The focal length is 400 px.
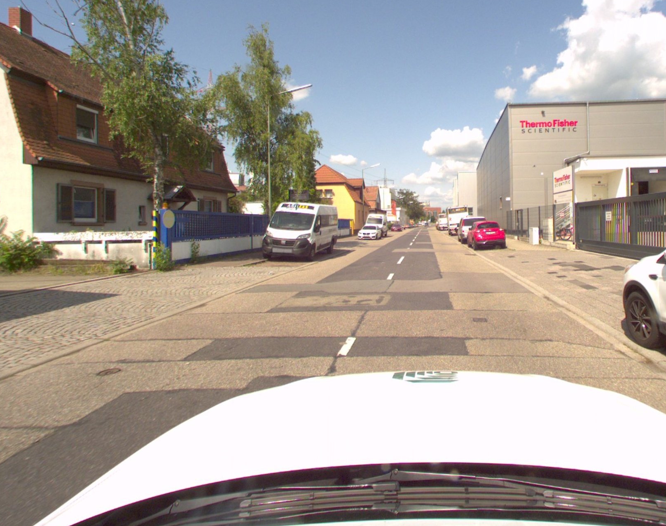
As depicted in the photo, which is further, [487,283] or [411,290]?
[487,283]

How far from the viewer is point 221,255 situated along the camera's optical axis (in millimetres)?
18039

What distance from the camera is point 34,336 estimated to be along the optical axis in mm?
6734

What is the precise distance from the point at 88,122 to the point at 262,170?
8254 mm

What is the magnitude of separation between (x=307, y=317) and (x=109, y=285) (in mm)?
6803

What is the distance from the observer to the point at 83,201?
58.8 ft

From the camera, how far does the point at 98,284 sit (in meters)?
11.7

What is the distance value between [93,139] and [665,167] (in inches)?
1259

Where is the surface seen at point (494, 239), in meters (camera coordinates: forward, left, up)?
(19.96, -8.65, 1.17)

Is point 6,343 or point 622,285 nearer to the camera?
point 622,285

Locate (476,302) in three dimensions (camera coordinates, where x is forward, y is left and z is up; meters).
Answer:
(7.18, -2.71, -0.75)

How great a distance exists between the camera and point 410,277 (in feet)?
35.4

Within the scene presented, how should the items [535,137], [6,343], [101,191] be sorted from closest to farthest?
[6,343], [101,191], [535,137]

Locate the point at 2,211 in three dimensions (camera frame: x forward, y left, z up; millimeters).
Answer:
(15868, 10567, 1825)

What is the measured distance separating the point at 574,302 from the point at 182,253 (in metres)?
13.0

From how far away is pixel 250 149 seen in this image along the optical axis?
24.7 metres

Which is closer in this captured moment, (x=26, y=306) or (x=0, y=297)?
(x=26, y=306)

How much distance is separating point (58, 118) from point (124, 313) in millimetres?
11892

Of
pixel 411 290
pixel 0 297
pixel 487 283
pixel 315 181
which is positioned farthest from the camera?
pixel 315 181

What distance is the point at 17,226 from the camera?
15.8 metres

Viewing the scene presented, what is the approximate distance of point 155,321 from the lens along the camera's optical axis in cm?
738

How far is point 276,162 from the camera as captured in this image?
23.7 m

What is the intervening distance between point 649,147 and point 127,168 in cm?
3356
